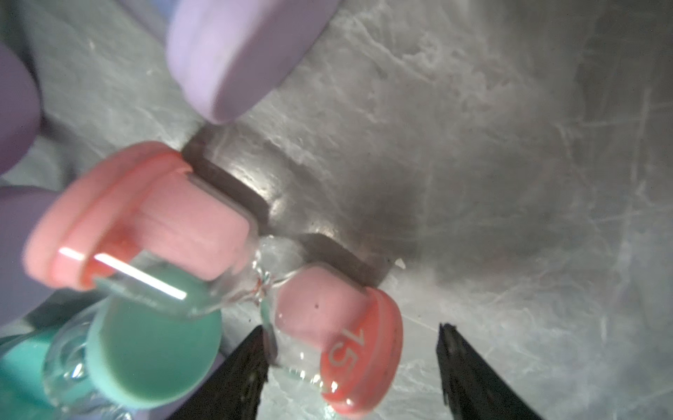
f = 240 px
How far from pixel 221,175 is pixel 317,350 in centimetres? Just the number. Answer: 7.2
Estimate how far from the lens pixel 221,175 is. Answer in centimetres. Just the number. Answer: 9.0
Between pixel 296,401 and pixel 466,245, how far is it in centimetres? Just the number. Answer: 13.7
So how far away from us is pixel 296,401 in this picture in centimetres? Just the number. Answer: 14.9
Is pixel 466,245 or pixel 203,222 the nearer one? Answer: pixel 203,222
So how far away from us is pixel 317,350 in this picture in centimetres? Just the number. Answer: 8.9
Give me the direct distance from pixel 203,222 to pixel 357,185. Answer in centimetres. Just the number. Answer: 5.5
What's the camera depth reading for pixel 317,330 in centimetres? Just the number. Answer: 8.9
